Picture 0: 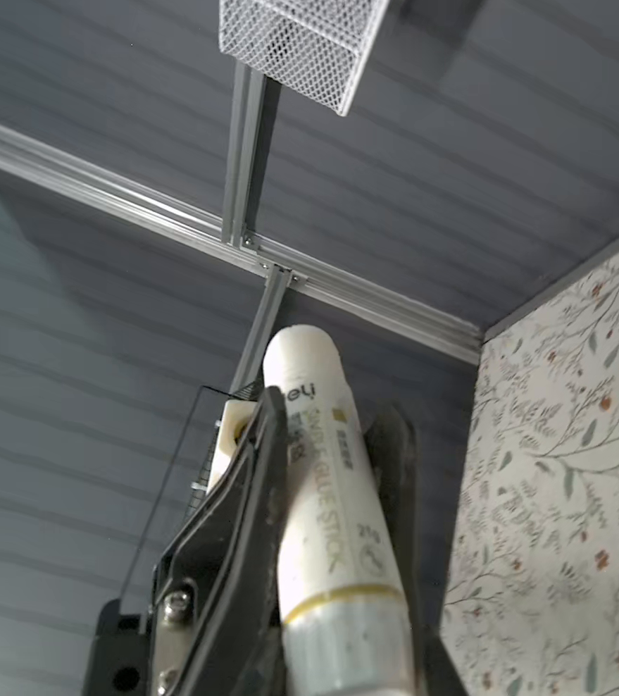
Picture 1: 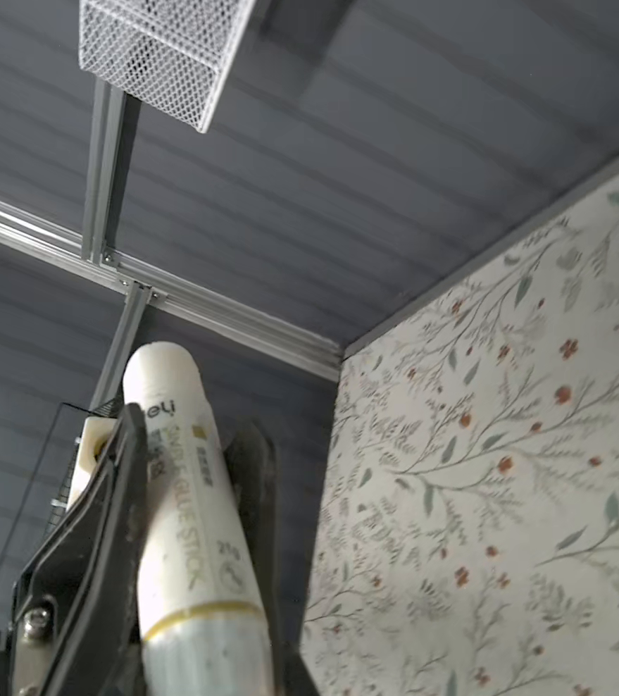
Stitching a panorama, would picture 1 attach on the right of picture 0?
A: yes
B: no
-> A
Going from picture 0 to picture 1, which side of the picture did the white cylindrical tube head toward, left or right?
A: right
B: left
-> B
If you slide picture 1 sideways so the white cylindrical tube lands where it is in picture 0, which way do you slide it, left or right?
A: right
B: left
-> A
